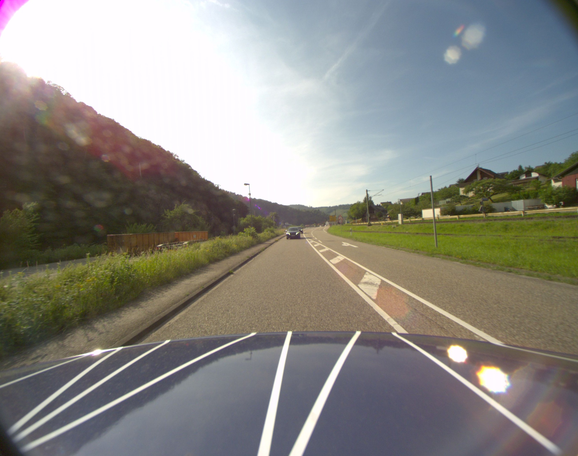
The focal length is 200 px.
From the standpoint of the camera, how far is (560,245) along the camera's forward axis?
7783 mm

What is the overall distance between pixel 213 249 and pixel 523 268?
12.3 m

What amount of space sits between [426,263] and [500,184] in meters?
60.3

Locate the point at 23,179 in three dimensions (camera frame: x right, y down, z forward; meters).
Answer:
(-86.67, -16.44, 66.05)

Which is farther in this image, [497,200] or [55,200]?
[55,200]

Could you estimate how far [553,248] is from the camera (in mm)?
7465

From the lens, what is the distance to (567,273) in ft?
17.1

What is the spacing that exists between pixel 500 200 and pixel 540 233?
5314 cm

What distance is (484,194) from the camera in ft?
163

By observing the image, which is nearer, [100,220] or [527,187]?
[527,187]

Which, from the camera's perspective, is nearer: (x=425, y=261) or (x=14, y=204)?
(x=425, y=261)

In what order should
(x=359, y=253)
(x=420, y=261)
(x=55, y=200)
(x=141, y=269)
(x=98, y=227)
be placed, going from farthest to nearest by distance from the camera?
(x=98, y=227)
(x=55, y=200)
(x=359, y=253)
(x=420, y=261)
(x=141, y=269)

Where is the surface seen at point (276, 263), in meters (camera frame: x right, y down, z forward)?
(-0.68, 1.58, 9.79)

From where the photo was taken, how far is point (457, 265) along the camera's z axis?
7.61 m

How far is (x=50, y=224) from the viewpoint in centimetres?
5795

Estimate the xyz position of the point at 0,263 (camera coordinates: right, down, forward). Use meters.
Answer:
(-21.80, 2.49, 15.29)

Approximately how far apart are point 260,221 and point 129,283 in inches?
2633

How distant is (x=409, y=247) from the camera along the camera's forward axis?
12.1m

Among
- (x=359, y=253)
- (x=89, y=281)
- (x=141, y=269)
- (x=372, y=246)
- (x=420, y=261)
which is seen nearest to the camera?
(x=89, y=281)

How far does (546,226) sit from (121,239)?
108 ft

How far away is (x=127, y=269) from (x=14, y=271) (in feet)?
61.6

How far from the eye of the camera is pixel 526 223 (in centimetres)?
1415

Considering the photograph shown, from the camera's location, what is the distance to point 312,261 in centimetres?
1022
